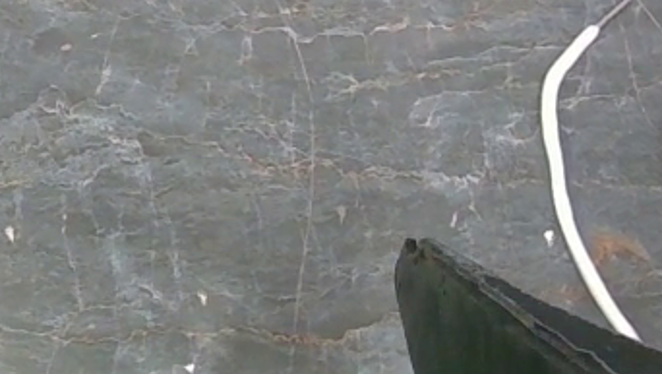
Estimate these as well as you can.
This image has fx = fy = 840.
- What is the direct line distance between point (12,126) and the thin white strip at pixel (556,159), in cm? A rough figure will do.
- About 20 centimetres
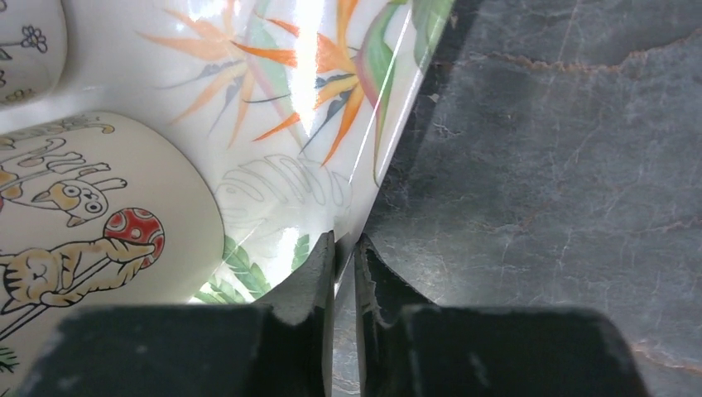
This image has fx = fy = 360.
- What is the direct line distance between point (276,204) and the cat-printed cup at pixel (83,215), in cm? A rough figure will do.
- About 7 centimetres
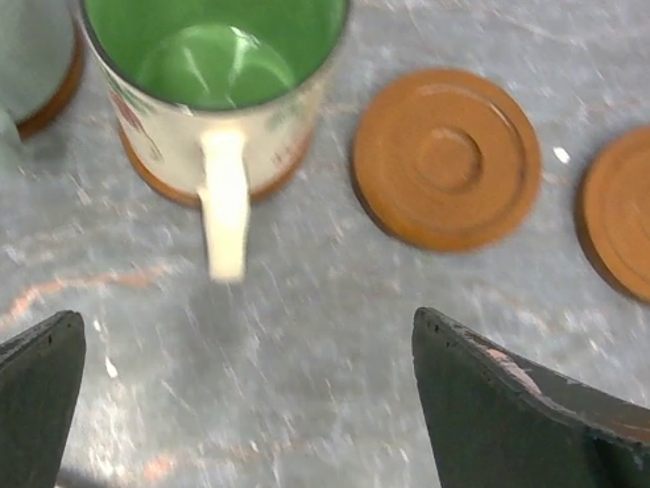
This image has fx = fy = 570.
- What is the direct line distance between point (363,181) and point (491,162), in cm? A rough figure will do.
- About 8 centimetres
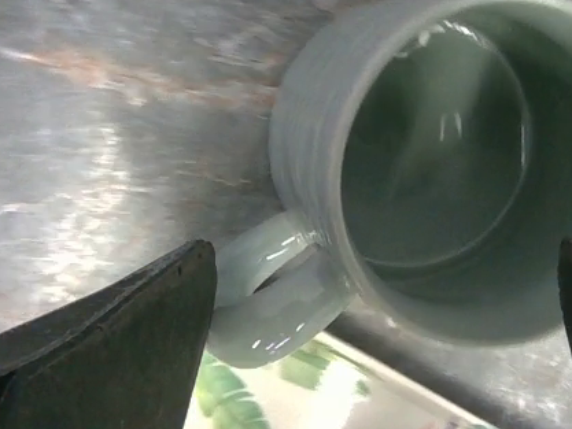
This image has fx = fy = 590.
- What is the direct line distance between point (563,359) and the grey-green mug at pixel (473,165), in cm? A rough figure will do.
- About 10 centimetres
